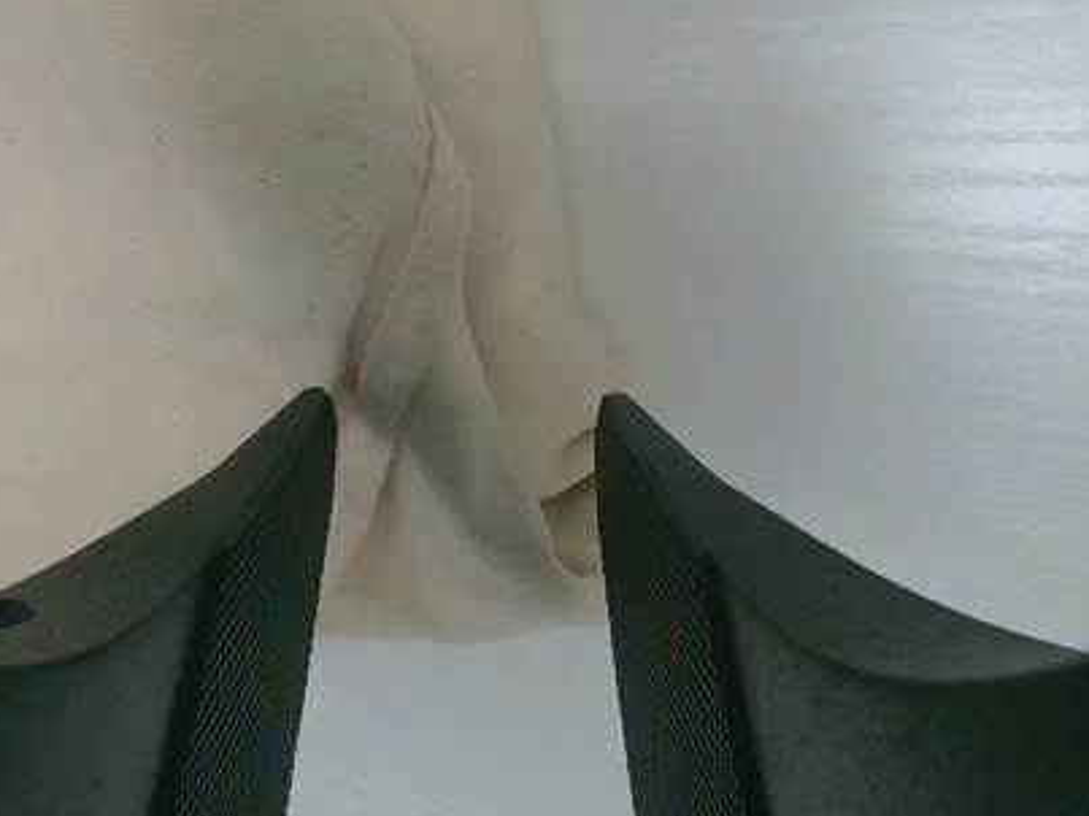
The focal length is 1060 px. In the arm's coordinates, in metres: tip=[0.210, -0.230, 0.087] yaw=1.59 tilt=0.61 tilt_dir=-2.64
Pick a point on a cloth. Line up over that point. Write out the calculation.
Cloth: pixel (66, 98)
Spot straight below the gripper: (575, 276)
Offset right in the picture: about -0.097 m
Offset up in the picture: about 0.035 m
Picture right, in the arm's axes = (cos(yaw), sin(yaw)) = (cos(1.59), sin(1.59)) = (-0.019, 1.000)
Picture up, in the arm's axes = (-sin(yaw), cos(yaw)) = (-1.000, -0.019)
Move = offset right * picture right + offset up * picture up = -0.097 * (-0.019, 1.000) + 0.035 * (-1.000, -0.019) = (-0.033, -0.098) m
Target = tip + move = (0.210, -0.230) + (-0.033, -0.098) = (0.177, -0.328) m
Length of the move = sqrt((-0.033)^2 + (-0.098)^2) = 0.103 m
Lined up already (within 0.02 m)? 0.103 >= 0.02, so no
